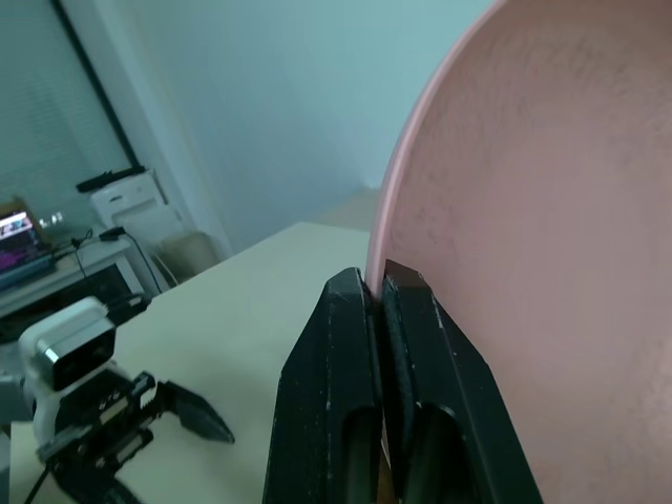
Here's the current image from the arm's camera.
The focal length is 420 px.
The spot at pixel [554, 256] or the spot at pixel [100, 366], farther from camera?

The spot at pixel [100, 366]

Judge whether the spot at pixel [510, 250] lies more than 0.074 m away from the camera.

Yes

which one is more distant the spot at pixel [561, 271] or the spot at pixel [108, 378]

The spot at pixel [108, 378]

